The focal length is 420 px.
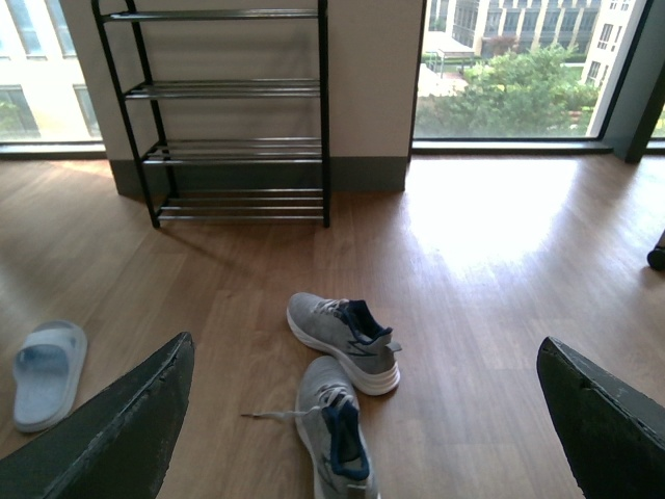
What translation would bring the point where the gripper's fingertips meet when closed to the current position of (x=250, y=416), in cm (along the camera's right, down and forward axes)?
(-14.0, 23.8, 56.3)

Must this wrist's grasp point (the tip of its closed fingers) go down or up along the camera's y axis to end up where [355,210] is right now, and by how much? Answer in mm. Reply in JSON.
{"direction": "up", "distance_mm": 160}

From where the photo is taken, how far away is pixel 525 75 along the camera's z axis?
1.607m

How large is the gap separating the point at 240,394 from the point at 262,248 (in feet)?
1.537

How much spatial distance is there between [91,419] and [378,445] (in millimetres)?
623

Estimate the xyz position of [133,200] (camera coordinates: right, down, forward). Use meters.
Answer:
(-0.661, -0.180, 1.365)

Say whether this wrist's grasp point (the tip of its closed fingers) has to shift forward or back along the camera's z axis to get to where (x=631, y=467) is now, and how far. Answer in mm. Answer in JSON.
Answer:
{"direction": "back", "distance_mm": 28}

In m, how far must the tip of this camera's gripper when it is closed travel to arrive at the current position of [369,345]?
0.567

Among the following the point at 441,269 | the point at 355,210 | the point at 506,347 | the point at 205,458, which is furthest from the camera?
the point at 355,210

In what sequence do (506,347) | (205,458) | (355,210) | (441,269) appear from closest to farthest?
(205,458) < (506,347) < (441,269) < (355,210)

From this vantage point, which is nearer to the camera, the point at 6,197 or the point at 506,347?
the point at 506,347

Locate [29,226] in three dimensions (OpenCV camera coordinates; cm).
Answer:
(-89.1, -8.3, 120.4)

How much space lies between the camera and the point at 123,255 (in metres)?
1.066

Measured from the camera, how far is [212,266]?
1.017m

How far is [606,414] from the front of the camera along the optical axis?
77 mm

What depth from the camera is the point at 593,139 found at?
5.615ft

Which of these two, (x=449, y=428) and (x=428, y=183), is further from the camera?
(x=428, y=183)

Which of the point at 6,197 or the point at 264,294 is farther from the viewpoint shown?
the point at 6,197

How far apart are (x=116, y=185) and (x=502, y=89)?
1.483 m

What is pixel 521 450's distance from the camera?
612mm

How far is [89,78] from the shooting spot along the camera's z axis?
118.7cm

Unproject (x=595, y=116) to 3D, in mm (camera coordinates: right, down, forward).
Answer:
(1076, -563, 1676)

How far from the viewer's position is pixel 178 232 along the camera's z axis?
1.174m

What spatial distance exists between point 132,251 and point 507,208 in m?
1.107

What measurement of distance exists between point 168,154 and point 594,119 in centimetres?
165.2

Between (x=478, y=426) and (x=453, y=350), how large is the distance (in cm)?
15.9

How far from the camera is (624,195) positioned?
1.376 m
